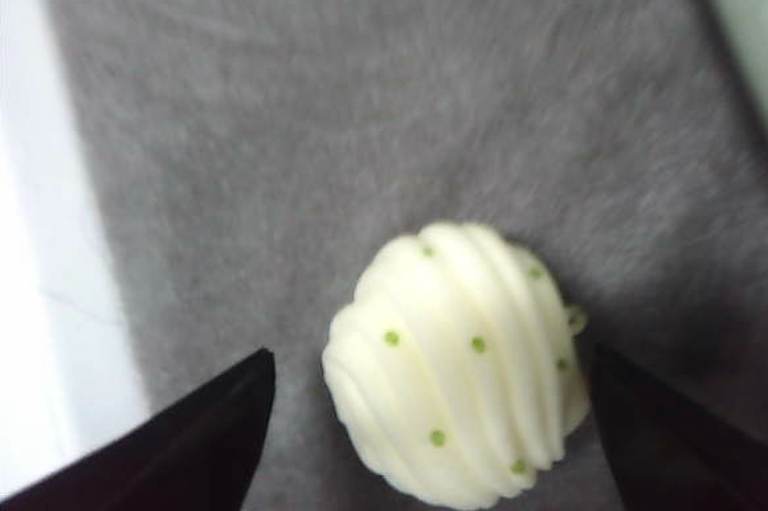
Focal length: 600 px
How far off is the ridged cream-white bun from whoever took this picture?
11 centimetres.
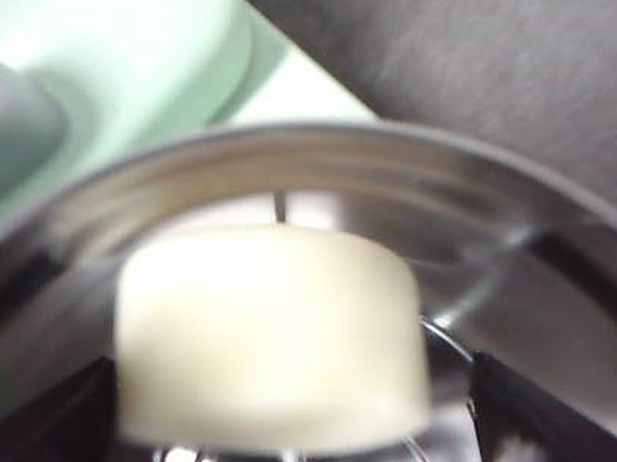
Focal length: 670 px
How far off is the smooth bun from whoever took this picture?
11 centimetres.
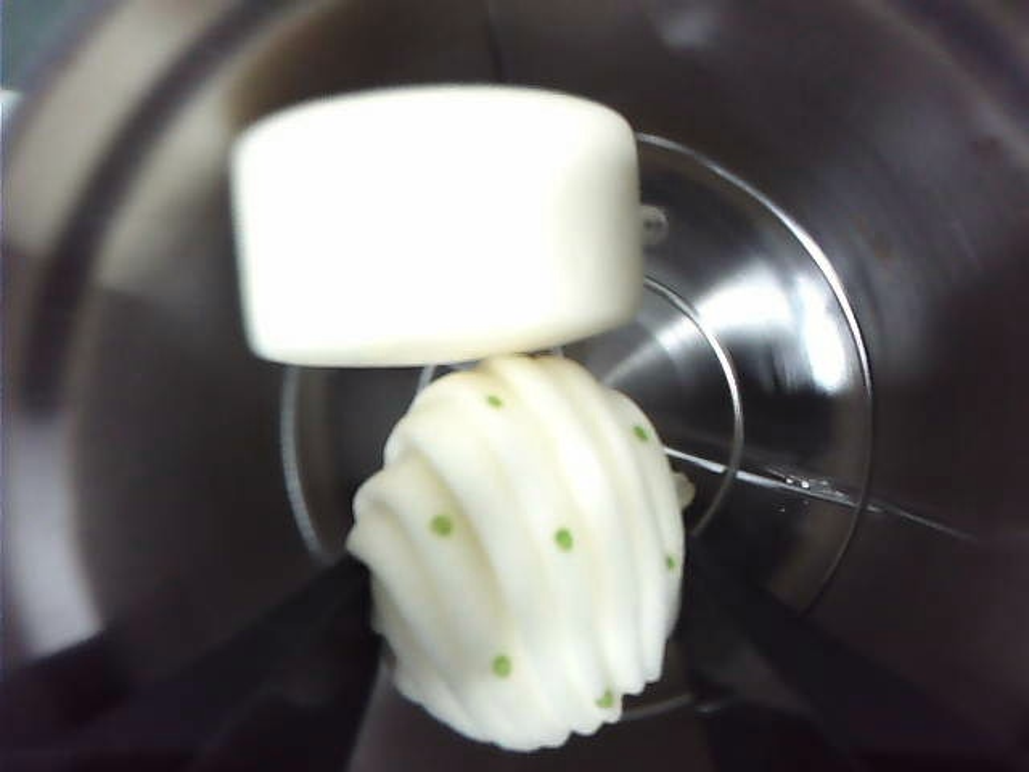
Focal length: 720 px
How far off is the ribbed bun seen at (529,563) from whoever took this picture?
9 centimetres.
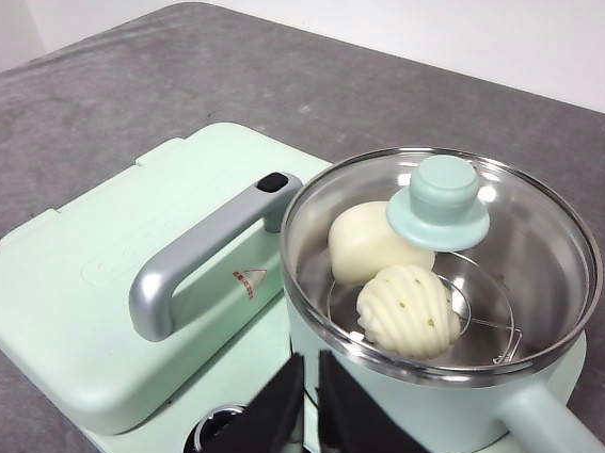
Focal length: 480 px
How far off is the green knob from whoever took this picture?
21 centimetres.
